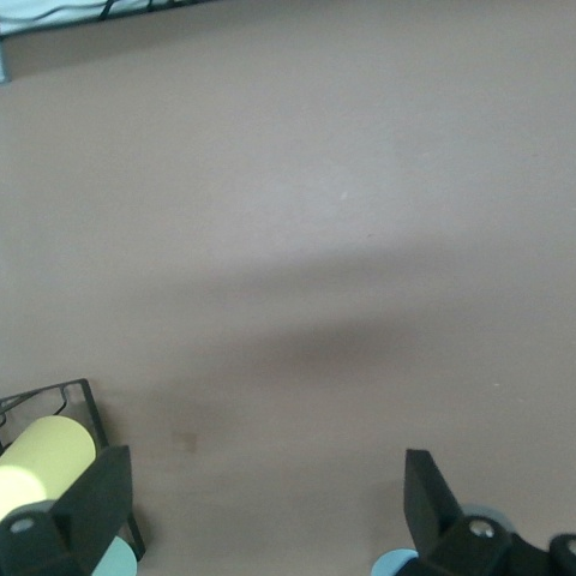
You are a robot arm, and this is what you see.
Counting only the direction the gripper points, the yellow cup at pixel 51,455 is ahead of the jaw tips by 25 cm.
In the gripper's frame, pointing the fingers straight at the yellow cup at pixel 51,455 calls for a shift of 22 cm left and 12 cm down.
